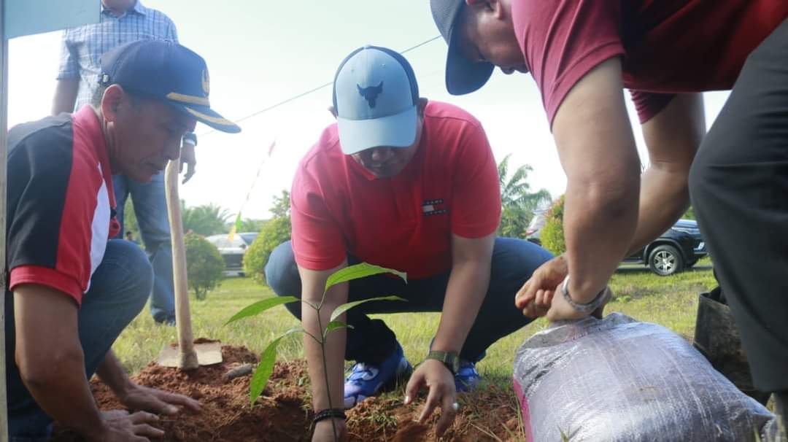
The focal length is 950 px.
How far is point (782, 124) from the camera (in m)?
1.243
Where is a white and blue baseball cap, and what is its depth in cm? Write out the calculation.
Position in the image: (375, 100)
Edge pixels: (375, 47), (376, 146)
Size in the image = √((376 − 375)² + (146 − 47)²) = 99 px
Physical size ≈ 19.2 cm
Depth = focal length × physical size / size in the image = 950 × 19.2 / 99 = 184.2 cm
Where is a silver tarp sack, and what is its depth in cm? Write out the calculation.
Position in the image: (630, 389)
Edge pixels: (516, 367), (774, 416)
Size in the image = √((774 − 516)² + (416 − 367)²) = 263 px
Physical size ≈ 39.9 cm
Depth = focal length × physical size / size in the image = 950 × 39.9 / 263 = 144.1 cm
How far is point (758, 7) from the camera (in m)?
1.329
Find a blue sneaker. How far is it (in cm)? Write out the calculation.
Position in the image: (375, 377)
Edge pixels: (344, 395), (406, 359)
Size in the image = √((406 − 344)² + (395 − 359)²) = 72 px
Physical size ≈ 16.9 cm
Depth = focal length × physical size / size in the image = 950 × 16.9 / 72 = 223.0 cm
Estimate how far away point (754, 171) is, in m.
1.246
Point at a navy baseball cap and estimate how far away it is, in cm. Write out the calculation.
Position in the image: (165, 77)
Edge pixels: (111, 50), (240, 129)
Size in the image = √((240 − 111)² + (129 − 50)²) = 151 px
Physical size ≈ 28.9 cm
Depth = focal length × physical size / size in the image = 950 × 28.9 / 151 = 181.8 cm
